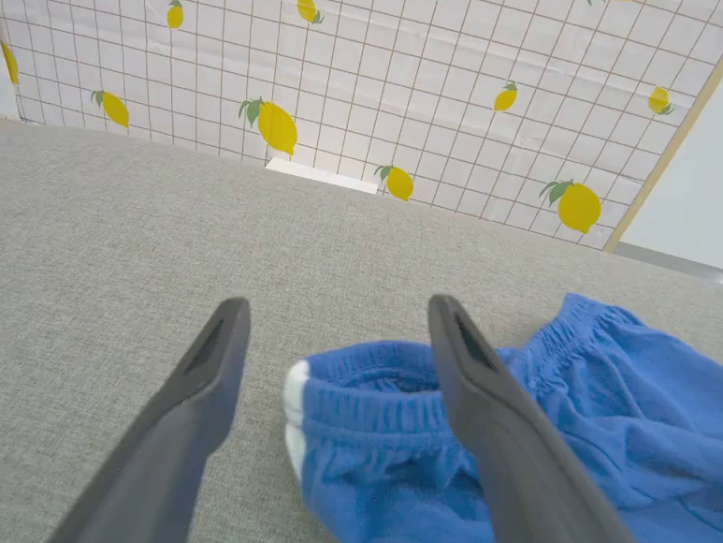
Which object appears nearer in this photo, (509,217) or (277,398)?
(277,398)

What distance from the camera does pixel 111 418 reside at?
0.569ft

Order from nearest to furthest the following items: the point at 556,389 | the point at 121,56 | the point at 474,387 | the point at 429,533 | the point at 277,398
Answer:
the point at 474,387 → the point at 429,533 → the point at 277,398 → the point at 556,389 → the point at 121,56

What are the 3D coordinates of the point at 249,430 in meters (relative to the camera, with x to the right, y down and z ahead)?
(-0.046, 0.065, 0.183)

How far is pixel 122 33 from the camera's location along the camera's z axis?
0.802m

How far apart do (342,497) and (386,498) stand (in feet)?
0.066

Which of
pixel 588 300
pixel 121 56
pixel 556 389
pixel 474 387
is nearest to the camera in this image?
pixel 474 387

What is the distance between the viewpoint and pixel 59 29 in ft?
2.662

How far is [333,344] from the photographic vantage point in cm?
23.0

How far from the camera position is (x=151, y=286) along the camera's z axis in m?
0.238

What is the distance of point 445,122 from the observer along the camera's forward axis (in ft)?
2.720

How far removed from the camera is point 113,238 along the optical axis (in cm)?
26.5

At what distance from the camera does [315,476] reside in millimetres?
162

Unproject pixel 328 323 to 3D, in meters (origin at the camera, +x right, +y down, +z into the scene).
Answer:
(-0.018, 0.027, 0.242)

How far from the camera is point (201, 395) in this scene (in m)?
0.081

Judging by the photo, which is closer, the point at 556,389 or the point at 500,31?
the point at 556,389

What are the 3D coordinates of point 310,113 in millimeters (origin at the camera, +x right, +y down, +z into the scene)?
(-96, -294, 849)

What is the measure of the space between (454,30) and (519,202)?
33.1 cm

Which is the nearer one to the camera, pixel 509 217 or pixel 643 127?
pixel 643 127

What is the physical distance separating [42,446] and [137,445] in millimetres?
130

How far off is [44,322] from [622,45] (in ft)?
2.782

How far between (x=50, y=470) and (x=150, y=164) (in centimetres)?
26.5

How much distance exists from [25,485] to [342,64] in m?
0.782
